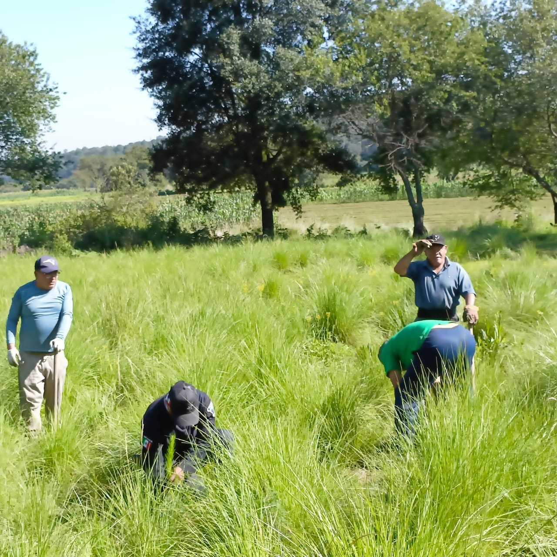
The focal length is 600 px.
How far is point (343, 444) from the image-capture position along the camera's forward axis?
4355 mm

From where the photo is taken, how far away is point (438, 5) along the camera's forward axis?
1688cm

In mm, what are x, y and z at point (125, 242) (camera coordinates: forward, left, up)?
(20156, 5167, 1216)

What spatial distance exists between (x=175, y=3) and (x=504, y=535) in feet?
62.2

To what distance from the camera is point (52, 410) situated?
5086mm

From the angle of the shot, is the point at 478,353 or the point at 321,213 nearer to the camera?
the point at 478,353

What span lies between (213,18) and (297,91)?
11.5 ft

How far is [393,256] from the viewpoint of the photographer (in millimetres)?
11875

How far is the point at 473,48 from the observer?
16.5 m

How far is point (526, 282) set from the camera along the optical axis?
8.09 m

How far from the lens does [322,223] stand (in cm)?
2506

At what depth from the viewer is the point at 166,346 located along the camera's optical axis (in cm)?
611

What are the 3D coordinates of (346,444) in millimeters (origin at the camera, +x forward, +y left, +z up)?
(4266, -488, -1193)

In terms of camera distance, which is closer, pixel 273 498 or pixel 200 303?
pixel 273 498

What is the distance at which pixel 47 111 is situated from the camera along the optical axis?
23047 mm

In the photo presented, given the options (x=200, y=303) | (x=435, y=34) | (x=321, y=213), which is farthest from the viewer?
(x=321, y=213)

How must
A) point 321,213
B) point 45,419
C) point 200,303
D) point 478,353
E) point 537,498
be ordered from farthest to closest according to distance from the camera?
point 321,213, point 200,303, point 478,353, point 45,419, point 537,498

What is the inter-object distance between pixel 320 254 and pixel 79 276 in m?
4.75

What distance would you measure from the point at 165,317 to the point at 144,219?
1785cm

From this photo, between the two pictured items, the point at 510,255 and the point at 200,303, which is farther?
the point at 510,255

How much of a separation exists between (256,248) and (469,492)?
32.6 feet

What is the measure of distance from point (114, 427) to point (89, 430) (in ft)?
0.91

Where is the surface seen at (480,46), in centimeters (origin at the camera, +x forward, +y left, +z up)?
(1642, -557, 641)
